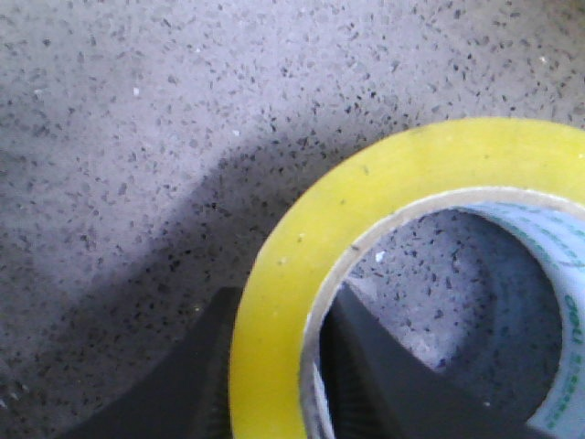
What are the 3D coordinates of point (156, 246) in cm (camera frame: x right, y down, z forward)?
(-4.3, 1.5, 14.2)

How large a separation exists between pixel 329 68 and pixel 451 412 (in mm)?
108

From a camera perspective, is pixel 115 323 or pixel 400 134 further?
pixel 115 323

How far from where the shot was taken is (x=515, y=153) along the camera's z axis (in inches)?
3.50

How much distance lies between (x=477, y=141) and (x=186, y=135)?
0.089 m

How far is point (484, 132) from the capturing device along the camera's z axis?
0.294ft

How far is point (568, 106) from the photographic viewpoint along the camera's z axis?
0.459 feet

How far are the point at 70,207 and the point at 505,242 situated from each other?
13.4cm

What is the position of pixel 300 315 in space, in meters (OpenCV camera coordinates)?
(0.001, 0.023, 0.087)

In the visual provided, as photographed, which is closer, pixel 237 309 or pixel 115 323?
pixel 237 309

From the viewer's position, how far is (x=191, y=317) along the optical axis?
0.457ft

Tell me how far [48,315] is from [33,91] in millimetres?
71

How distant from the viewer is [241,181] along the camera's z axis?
14.1 centimetres

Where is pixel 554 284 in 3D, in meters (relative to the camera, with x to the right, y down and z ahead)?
(0.073, 0.024, 0.127)

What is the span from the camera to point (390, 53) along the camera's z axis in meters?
0.142

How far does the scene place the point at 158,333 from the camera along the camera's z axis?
5.51 inches

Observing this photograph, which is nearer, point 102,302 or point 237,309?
point 237,309

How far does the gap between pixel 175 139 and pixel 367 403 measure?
4.02 inches

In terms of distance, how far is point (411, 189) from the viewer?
8.9cm

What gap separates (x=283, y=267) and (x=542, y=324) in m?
0.088

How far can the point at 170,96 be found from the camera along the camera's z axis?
14.3 cm
